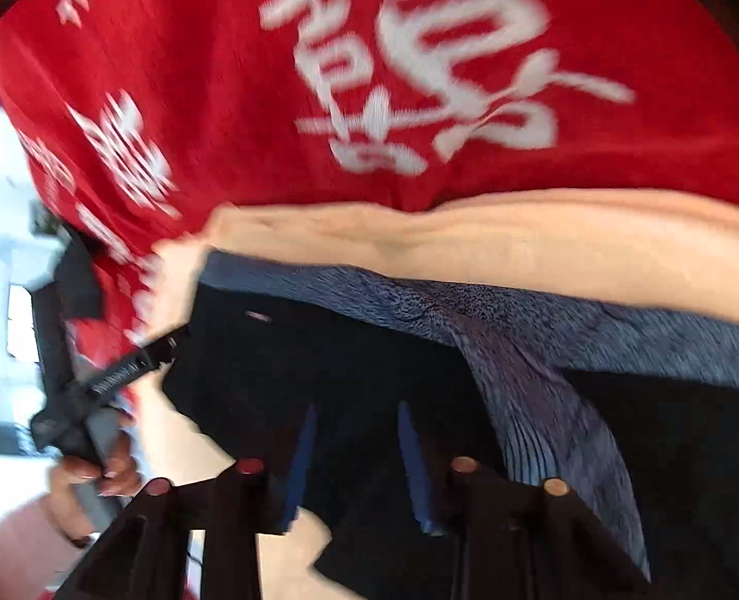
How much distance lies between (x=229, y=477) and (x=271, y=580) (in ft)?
0.99

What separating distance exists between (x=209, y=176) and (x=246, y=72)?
0.12 m

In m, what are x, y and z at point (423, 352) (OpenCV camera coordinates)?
(0.032, 0.031, 0.187)

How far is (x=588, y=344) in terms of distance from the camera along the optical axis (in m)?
0.13

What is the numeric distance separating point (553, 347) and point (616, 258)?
59 mm

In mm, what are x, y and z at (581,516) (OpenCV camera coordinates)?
(52, 50, 49)

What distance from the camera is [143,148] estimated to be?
21.4cm

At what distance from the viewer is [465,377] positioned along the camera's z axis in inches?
6.60

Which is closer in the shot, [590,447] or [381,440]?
[590,447]

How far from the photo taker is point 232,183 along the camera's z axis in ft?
0.77

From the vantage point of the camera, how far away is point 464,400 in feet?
0.54

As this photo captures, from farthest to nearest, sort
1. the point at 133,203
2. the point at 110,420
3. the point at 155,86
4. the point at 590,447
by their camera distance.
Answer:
the point at 133,203
the point at 110,420
the point at 155,86
the point at 590,447

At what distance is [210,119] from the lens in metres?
0.17

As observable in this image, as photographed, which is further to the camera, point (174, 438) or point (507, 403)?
point (174, 438)

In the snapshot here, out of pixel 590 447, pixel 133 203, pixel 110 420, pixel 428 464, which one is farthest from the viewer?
pixel 133 203

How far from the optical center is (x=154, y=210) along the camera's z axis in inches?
13.42

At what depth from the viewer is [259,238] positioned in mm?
319

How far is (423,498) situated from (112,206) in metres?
0.54

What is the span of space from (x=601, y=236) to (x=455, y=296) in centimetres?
9.5

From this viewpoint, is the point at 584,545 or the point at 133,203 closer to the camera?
the point at 584,545

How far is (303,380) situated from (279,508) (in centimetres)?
17.3

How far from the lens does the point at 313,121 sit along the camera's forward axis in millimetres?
149

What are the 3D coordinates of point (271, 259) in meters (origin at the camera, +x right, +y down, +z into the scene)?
(-0.101, -0.042, 0.315)
